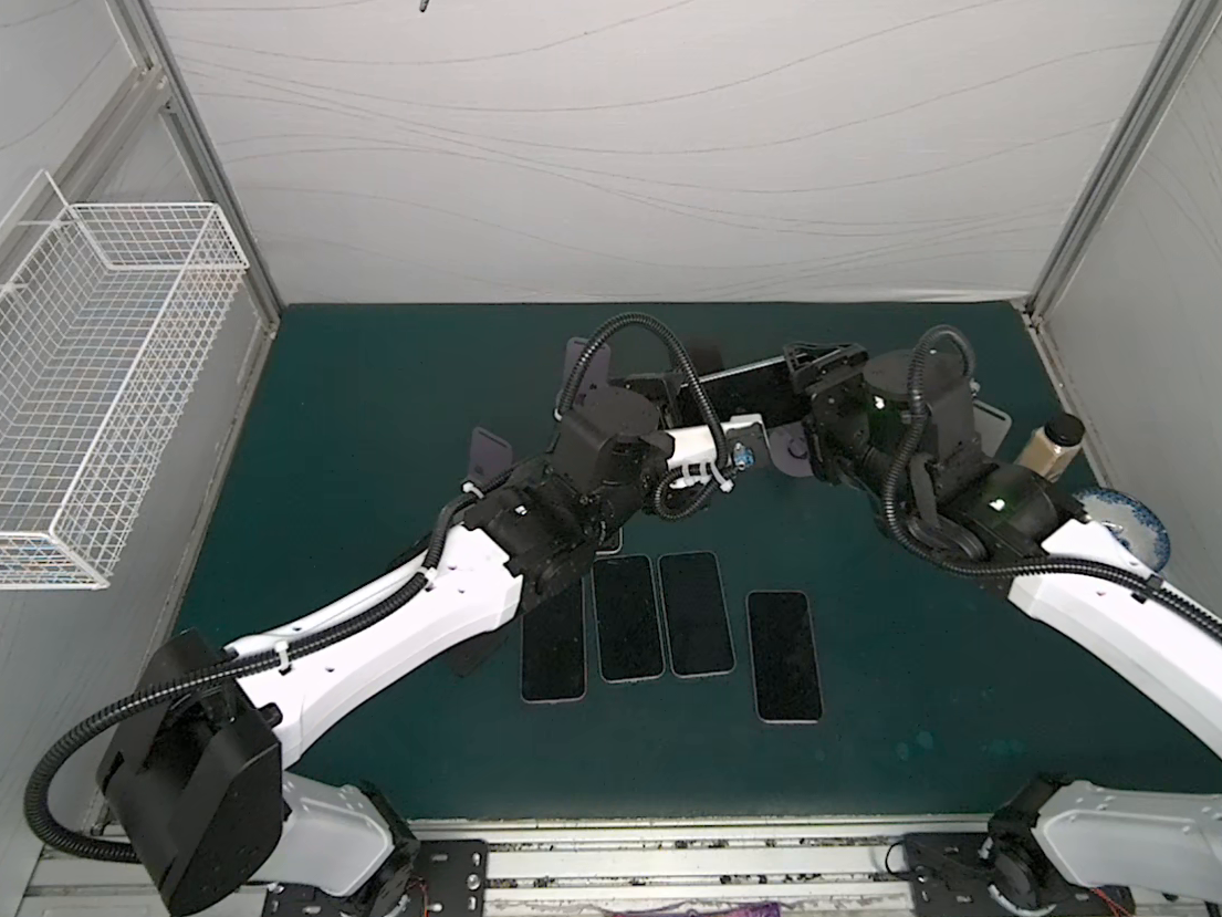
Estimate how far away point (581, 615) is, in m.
0.92
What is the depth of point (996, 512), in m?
0.54
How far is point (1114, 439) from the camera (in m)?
1.13
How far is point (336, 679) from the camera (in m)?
0.45
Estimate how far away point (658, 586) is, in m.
0.94
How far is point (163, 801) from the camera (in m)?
0.43
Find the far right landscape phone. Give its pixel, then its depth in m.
(697, 617), 0.917 m
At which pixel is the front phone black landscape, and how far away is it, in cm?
(627, 607), 93.0 cm
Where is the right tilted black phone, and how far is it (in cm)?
(786, 678), 87.4 cm
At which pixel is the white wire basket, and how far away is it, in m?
(24, 426), 0.702 m
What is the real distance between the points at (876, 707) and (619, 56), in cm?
78.6
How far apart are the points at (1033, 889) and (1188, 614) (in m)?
0.33
